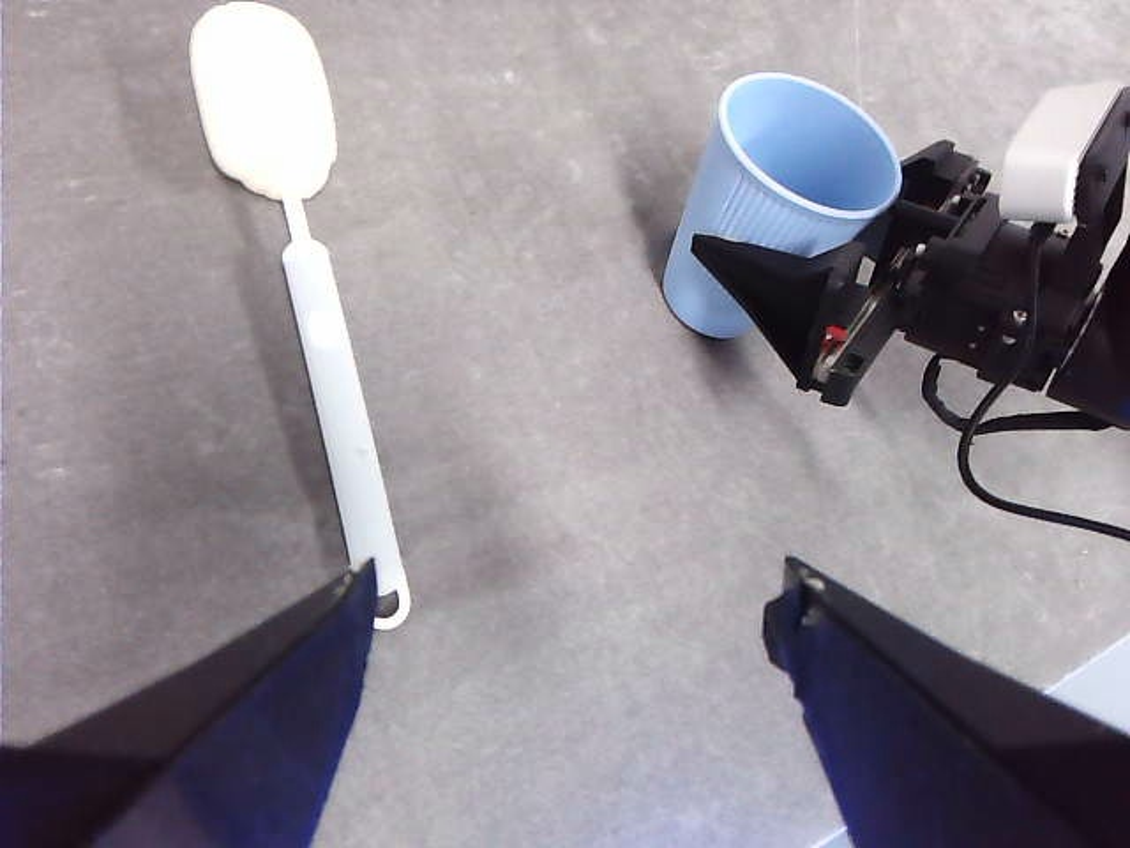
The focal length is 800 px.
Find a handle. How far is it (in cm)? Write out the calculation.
Position in the image: (331, 366)
Opposite edges: (324, 437), (370, 426)
Span in the image = sqrt((370 - 324)^2 + (437 - 426)^2) = 47 px
Actual span ≈ 1.8 cm
Depth = focal length * actual span / span in the image = 800 * 1.8 / 47 = 30.6 cm
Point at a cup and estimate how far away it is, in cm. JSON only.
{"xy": [798, 168], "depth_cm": 38.5}
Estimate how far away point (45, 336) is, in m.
0.312
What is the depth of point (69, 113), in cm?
35.6
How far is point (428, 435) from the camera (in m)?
0.348
